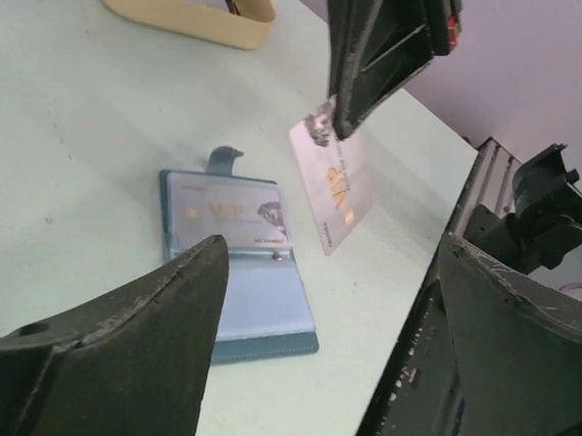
Input: What is the fingertip distance to the tan tray seen at (149, 7)?
A) 8.1 inches
B) 15.5 inches
C) 4.2 inches
D) 2.2 inches
Output: B
Input: Side of the card holder seen at (215, 203) with respect to the end effector: left or right?
A) left
B) right
Output: A
